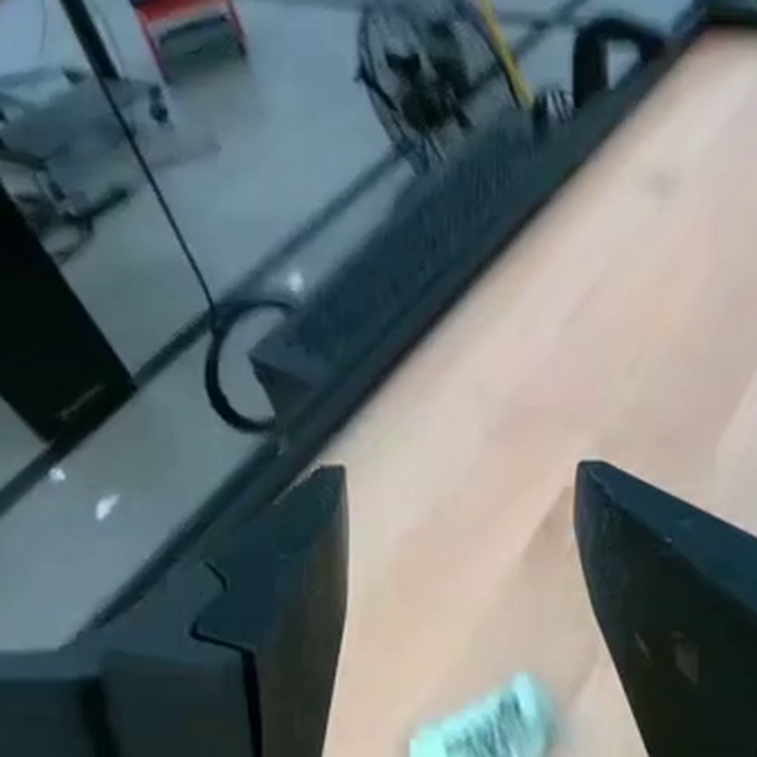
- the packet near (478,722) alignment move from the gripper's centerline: 22 mm right, 161 mm down.
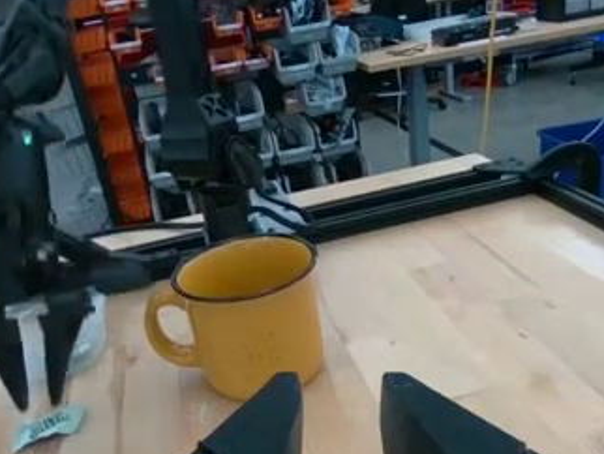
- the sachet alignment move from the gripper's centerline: 187 mm left, 207 mm down.
